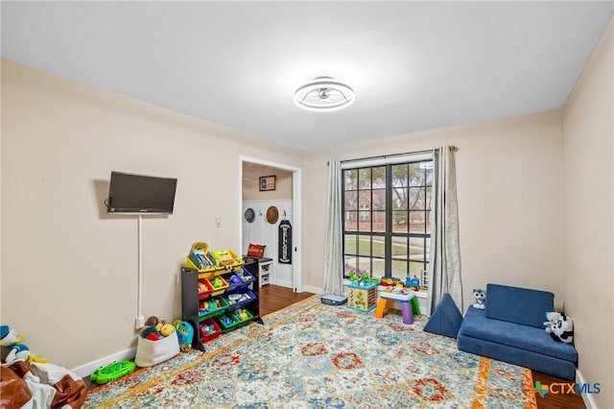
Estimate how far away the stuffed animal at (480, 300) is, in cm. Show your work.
Edge pixels: (479, 288), (479, 309)
True span ≈ 25.5 cm
Apparent span = 309 - 288 = 21 px
Focal length ≈ 290 px
Distance from the camera = focal length · true span / apparent span = 290 · 25.5 / 21 = 352.1 cm
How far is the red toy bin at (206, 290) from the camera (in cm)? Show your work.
Edge pixels: (203, 278), (203, 299)
True span ≈ 23.7 cm
Apparent span = 299 - 278 = 21 px
Distance from the camera = focal length · true span / apparent span = 290 · 23.7 / 21 = 327.3 cm
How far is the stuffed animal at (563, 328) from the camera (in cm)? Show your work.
Edge pixels: (562, 312), (562, 342)
True span ≈ 27.5 cm
Apparent span = 342 - 312 = 30 px
Distance from the camera = focal length · true span / apparent span = 290 · 27.5 / 30 = 265.8 cm
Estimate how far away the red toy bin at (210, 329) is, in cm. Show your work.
Edge pixels: (200, 337), (221, 328)
True span ≈ 26.0 cm
Apparent span = √((221 - 200)² + (337 - 328)²) = 23 px
Distance from the camera = focal length · true span / apparent span = 290 · 26.0 / 23 = 327.8 cm
